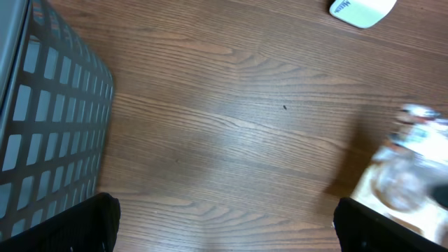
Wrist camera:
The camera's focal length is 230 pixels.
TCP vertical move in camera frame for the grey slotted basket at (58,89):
Up.
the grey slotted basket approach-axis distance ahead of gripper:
13 cm.
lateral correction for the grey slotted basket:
Left.
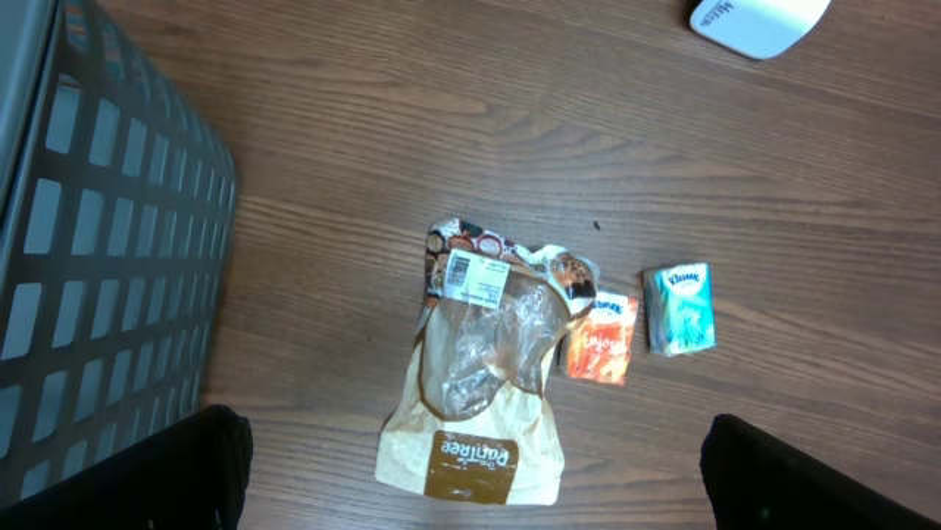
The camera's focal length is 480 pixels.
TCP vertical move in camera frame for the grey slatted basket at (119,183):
Up.
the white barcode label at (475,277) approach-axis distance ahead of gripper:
26 cm.
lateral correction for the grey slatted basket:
Left.
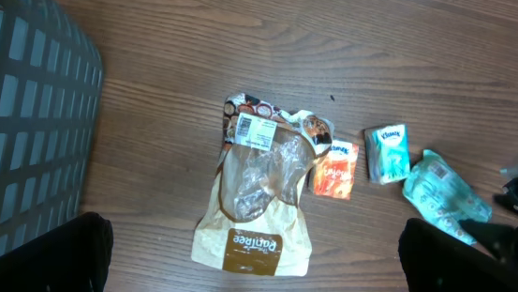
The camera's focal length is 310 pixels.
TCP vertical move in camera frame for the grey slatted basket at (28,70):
Up.
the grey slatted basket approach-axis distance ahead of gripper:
13 cm.
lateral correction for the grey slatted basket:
Left.
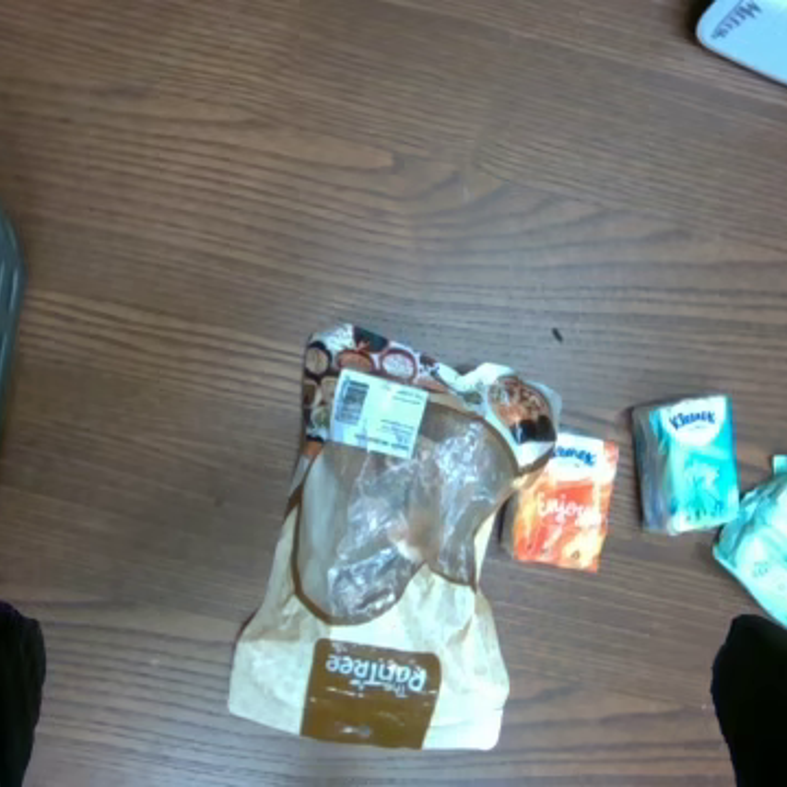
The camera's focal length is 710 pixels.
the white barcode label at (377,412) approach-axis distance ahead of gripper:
26 cm.
